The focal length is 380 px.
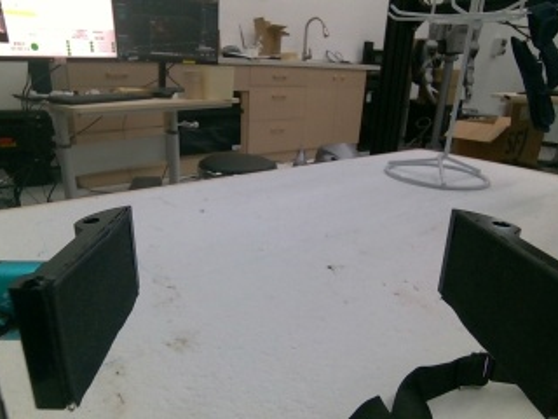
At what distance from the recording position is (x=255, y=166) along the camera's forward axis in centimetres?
146.7

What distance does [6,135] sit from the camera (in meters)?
2.101

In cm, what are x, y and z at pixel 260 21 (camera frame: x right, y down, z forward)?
(-15.1, -150.3, 302.4)

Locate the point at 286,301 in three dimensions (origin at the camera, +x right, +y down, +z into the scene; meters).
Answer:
(0.005, 0.058, 0.239)

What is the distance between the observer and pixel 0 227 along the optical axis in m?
0.318

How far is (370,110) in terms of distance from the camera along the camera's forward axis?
11.412 ft

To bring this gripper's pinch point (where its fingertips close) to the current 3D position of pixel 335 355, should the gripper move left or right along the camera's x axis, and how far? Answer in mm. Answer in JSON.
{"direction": "right", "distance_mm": 28}

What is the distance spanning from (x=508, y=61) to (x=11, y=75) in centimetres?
411.9

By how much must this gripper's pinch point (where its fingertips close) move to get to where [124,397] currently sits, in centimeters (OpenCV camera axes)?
(-6.9, 7.5, 4.7)

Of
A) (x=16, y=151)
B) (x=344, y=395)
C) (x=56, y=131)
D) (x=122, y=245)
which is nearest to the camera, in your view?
(x=122, y=245)

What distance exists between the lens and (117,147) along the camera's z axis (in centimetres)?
186.9

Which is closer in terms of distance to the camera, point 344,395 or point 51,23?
point 344,395

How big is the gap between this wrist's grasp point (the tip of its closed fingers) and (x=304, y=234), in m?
0.224

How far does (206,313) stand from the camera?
0.222 meters

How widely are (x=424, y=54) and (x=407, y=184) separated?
3.008 meters

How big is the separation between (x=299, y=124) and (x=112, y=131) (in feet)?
5.148

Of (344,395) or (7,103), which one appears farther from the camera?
(7,103)

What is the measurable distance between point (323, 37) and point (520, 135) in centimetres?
194.2

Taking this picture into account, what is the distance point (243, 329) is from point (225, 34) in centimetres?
313.4

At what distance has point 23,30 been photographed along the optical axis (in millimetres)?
1337

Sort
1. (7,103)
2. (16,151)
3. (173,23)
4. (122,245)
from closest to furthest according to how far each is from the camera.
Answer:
(122,245), (173,23), (16,151), (7,103)

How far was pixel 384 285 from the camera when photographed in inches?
10.38

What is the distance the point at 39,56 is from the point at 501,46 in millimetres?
3835

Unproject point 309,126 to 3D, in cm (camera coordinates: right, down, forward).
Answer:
(25.0, -69.6, 321.3)

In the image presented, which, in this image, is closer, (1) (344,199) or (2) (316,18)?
(1) (344,199)

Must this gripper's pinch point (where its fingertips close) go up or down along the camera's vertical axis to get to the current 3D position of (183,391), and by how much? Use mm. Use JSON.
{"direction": "down", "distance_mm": 74}

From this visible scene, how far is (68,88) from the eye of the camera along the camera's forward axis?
7.177ft
